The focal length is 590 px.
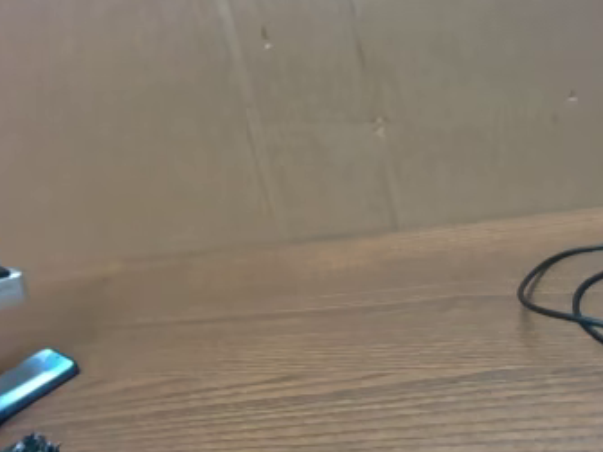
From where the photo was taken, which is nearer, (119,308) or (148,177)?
(119,308)

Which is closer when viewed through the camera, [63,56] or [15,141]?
[63,56]

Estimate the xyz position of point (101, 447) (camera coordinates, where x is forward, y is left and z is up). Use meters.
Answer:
(0.431, 0.144, -0.161)

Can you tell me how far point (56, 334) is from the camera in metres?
0.639

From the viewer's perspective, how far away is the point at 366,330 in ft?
1.546

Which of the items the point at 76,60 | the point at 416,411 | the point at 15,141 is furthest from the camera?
the point at 15,141

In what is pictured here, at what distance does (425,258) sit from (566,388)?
23.1 cm

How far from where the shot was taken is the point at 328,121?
2.062 feet

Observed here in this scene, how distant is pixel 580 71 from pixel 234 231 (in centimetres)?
42.0

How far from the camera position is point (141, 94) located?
0.699 meters

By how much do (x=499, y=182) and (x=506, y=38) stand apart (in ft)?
0.458

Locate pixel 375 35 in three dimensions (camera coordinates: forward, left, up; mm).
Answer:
(577, -74, 186)

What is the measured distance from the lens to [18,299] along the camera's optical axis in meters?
0.512

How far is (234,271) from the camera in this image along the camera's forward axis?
0.665m

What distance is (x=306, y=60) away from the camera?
0.611m

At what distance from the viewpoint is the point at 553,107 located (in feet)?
1.771

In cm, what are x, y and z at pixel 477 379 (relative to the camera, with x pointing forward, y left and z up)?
(37.7, -11.8, -10.2)

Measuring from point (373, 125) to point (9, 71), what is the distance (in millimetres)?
458

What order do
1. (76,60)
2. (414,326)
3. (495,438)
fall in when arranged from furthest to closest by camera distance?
1. (76,60)
2. (414,326)
3. (495,438)

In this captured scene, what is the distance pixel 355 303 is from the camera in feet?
1.697

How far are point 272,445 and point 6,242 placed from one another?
25.44 inches

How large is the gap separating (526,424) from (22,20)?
2.281ft

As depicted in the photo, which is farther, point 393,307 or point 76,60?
point 76,60
